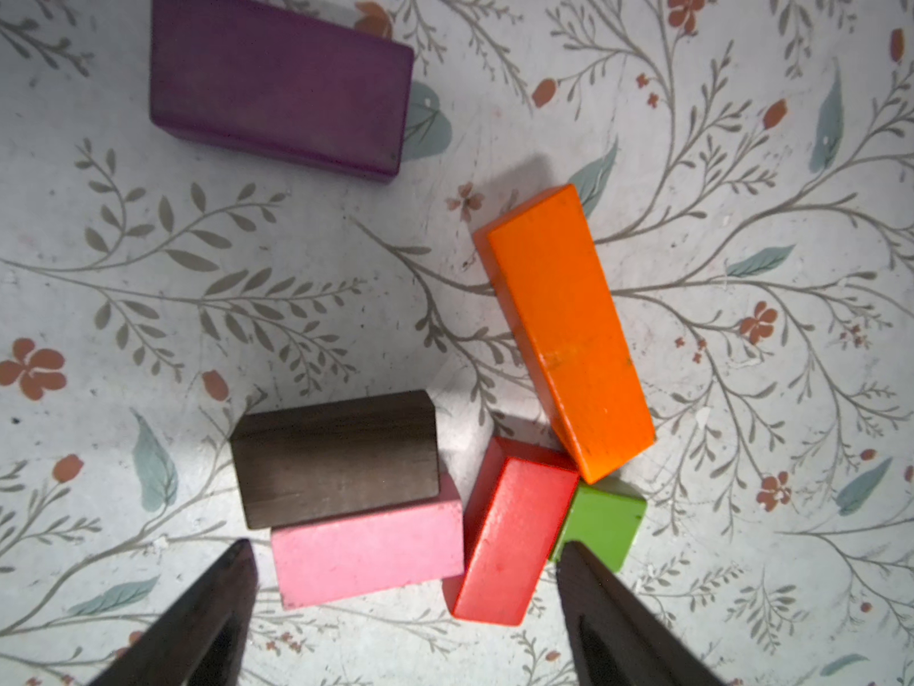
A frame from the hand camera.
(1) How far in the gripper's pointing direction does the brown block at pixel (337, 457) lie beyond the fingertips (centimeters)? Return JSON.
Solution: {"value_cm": 2.6}
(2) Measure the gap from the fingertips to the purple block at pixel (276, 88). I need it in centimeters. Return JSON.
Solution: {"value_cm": 11.2}
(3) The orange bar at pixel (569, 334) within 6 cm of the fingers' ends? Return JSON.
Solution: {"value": false}
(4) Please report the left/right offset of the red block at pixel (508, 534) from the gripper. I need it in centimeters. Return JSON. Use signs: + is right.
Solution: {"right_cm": 3.4}
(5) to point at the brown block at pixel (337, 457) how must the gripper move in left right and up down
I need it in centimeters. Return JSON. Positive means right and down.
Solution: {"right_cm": -2.2, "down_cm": -0.8}
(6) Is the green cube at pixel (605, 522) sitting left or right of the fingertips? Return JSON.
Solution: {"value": "right"}
